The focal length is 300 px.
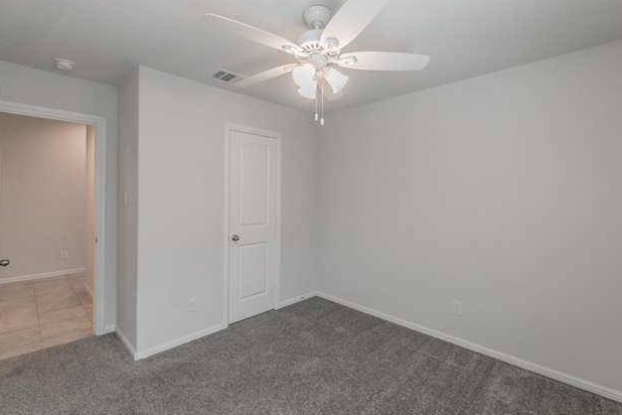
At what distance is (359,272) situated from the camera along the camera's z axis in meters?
3.68

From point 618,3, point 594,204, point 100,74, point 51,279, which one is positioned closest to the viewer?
point 618,3

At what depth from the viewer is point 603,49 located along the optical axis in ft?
6.96

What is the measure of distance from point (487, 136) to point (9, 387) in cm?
415

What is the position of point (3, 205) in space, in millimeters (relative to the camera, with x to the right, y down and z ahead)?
(-4499, -22, 4430)

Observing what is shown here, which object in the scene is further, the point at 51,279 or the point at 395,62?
the point at 51,279

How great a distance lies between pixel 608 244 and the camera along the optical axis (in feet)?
7.02

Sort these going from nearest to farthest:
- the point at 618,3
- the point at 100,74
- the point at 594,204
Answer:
1. the point at 618,3
2. the point at 594,204
3. the point at 100,74

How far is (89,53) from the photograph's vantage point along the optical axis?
7.44ft

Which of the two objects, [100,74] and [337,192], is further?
[337,192]

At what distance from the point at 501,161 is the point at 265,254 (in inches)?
100.0

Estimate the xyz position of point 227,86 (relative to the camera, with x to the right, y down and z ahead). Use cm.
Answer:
(-81, -118, 296)

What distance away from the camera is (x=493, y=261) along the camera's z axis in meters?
2.65

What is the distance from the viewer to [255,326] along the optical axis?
318 centimetres

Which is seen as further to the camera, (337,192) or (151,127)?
(337,192)

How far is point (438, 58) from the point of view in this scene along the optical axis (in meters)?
2.35

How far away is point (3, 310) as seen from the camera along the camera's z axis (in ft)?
11.4

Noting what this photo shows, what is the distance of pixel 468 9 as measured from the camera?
1708 mm

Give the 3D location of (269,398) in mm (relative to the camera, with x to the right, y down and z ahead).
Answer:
(-286, 1306, 2097)

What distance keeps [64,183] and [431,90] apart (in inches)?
221

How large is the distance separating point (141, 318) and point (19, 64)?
90.6 inches

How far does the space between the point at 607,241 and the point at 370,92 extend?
224 cm

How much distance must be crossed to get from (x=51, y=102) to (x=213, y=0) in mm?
1979
